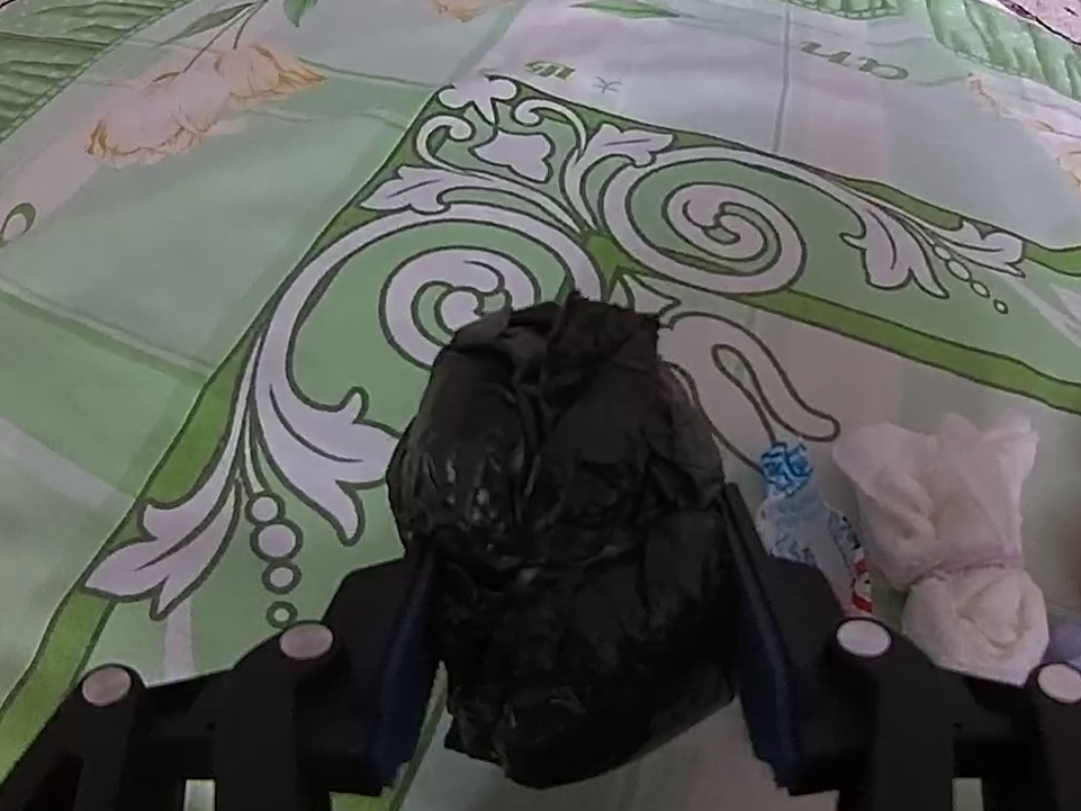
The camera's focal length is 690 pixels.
(1) How much is the width of the black plastic bag @ (558, 474) in cm?
Solution: Around 4.4 cm across.
(2) what is distance between the black plastic bag @ (558, 474) and the green bedspread @ (64, 381)
Use cm.
Solution: My estimate is 17.8 cm.
